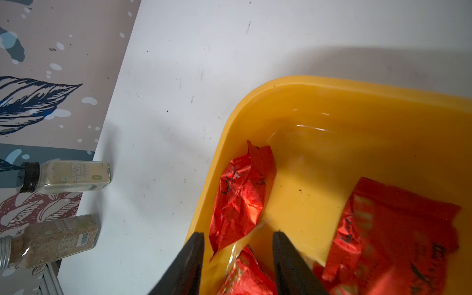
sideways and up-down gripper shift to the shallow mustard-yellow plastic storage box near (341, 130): Right: 9.0 centimeters, then up: 3.5 centimeters
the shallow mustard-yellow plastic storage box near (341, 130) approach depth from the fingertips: 7.2 centimeters
